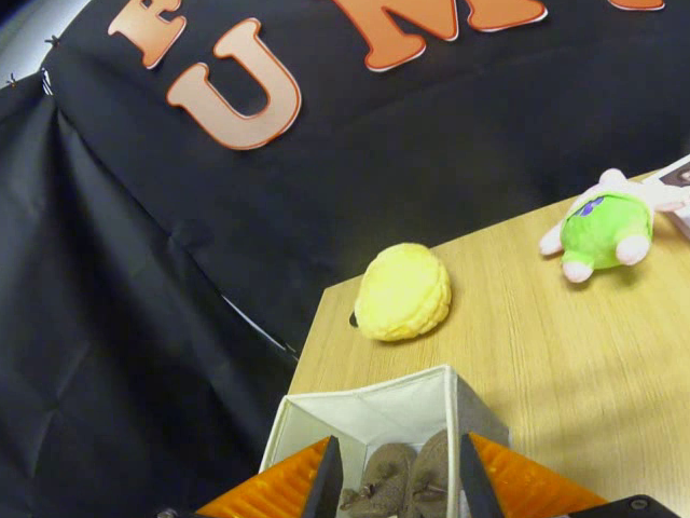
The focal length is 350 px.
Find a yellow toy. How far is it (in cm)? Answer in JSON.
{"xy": [403, 291], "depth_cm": 49.0}
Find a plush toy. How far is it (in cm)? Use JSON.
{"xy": [605, 229], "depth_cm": 36.9}
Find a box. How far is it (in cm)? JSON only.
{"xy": [399, 410], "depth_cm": 30.2}
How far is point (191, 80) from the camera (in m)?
0.552
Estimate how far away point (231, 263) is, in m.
0.918
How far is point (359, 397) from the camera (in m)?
0.290
